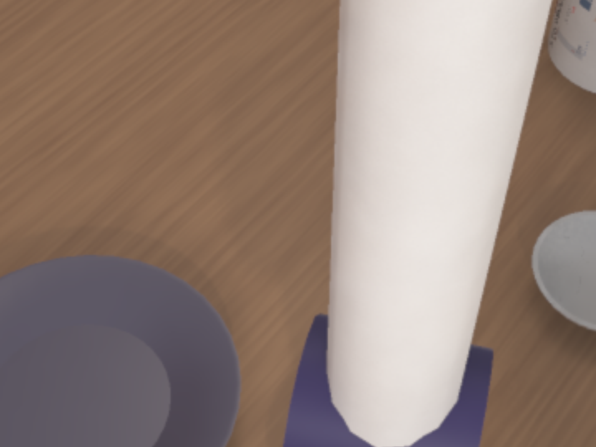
How much is the distance from the spot at <469, 138> to the plate seen at <70, 403>?
Answer:
Just about 36.1 cm.
which is deeper the plate seen at <70, 403> or the spot at <469, 138>
Answer:
The plate seen at <70, 403> is more distant.
Does the gap between the lens and the spot at <437, 5> exceed 10 cm?
Answer:
yes
From this vantage point, how far off is the spot at <490, 221>?
Answer:
About 31.9 cm from the camera.
